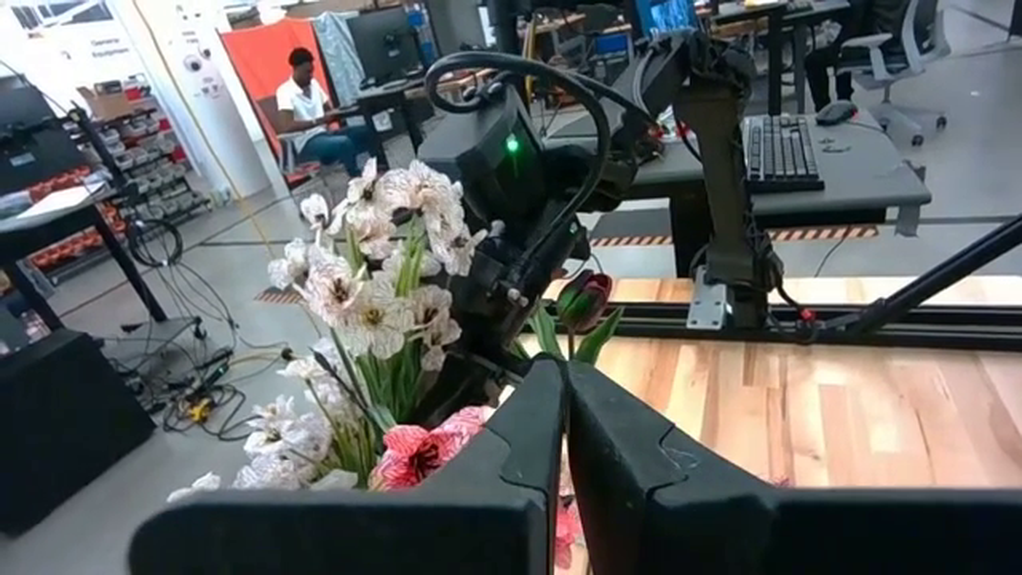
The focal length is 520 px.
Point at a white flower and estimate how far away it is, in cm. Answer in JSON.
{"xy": [380, 321], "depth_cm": 23.7}
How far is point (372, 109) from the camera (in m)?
3.989
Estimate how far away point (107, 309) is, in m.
3.767
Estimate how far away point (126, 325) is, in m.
3.363
